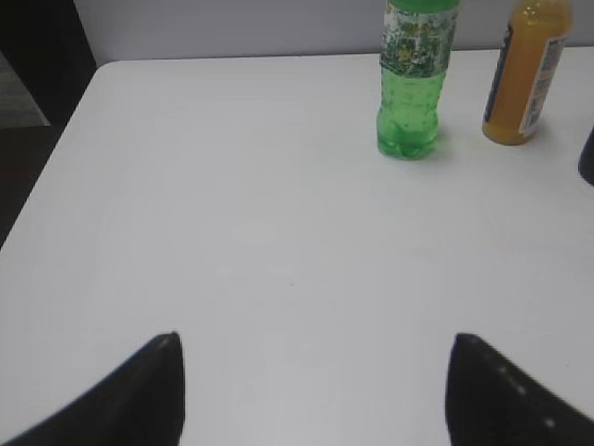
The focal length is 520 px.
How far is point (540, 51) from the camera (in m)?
0.46
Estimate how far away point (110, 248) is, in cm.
46.5
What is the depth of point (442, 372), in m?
0.37
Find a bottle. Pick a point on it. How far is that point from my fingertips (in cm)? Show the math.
Where the fingertips would meet: at (313, 375), depth ≈ 12.0 cm
Bottle: at (421, 20), depth ≈ 42.9 cm
Forward = object depth - fingertip depth = 42.9 - 12.0 = 30.9 cm
Right of the fingertips ≈ 9.3 cm
Down from the fingertips ≈ -20.6 cm
Distance = √(forward² + right² + down²) = √(30.9² + 9.3² + (-20.6)²) = 38.3 cm
